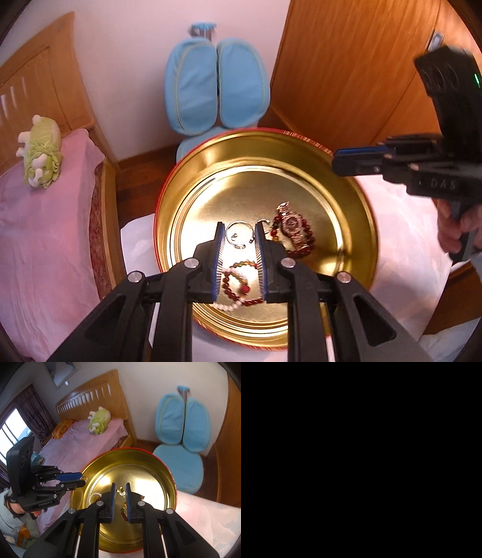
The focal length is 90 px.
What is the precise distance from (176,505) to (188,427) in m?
0.543

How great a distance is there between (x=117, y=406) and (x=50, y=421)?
2654 mm

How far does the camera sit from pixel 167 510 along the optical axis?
6.4cm

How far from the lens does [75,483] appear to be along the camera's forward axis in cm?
16.0

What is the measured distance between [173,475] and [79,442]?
38.41 inches

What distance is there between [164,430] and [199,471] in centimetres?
38.3

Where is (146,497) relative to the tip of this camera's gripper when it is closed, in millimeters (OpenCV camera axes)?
(67, 59, 105)

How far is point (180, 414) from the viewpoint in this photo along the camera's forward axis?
454 mm

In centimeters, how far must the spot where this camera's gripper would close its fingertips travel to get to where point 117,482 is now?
16.1

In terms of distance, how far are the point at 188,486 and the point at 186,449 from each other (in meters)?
0.315

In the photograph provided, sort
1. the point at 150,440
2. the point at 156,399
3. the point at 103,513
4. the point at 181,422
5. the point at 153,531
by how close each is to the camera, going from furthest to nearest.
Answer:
the point at 150,440 > the point at 156,399 > the point at 181,422 > the point at 103,513 > the point at 153,531

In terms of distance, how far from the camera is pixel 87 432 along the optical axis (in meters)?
1.014

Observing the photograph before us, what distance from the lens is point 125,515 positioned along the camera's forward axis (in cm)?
21.9

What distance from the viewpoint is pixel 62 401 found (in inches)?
46.21

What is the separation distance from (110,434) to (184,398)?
733 mm

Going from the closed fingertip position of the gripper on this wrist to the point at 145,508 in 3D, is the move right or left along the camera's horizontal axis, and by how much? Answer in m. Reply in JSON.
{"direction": "right", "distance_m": 0.019}

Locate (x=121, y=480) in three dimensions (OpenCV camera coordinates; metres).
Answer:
(-0.001, 0.057, 0.288)

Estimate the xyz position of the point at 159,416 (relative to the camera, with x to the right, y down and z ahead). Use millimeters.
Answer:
(248, -308, 526)

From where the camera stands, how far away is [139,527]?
191 mm

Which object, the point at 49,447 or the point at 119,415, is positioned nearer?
the point at 119,415

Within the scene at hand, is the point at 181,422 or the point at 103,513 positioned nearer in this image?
the point at 103,513

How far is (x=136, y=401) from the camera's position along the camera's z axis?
805mm

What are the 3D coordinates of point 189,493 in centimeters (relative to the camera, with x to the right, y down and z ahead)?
(42.8, 19.7, 44.2)

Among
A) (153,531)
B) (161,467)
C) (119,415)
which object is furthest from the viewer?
(119,415)

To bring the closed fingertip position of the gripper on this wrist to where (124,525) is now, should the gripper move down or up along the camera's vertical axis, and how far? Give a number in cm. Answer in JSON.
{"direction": "down", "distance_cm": 13.2}

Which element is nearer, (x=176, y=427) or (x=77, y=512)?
(x=77, y=512)

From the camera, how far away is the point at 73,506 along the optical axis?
0.667ft
